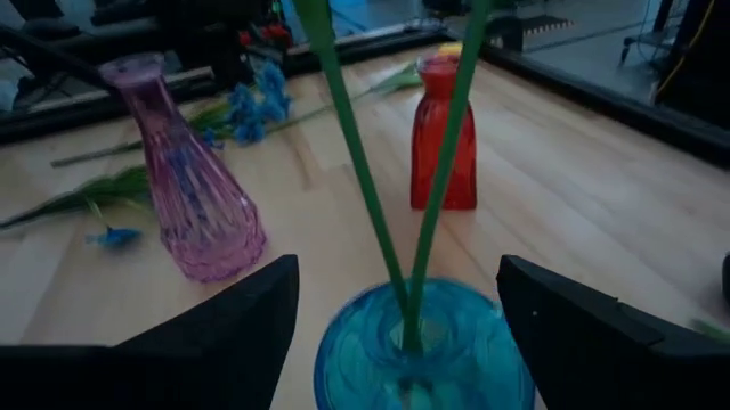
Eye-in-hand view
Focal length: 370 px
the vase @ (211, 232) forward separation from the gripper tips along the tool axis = 12.7 cm.
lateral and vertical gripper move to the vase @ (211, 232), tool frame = Left: 11.5 cm, down: 4.7 cm.
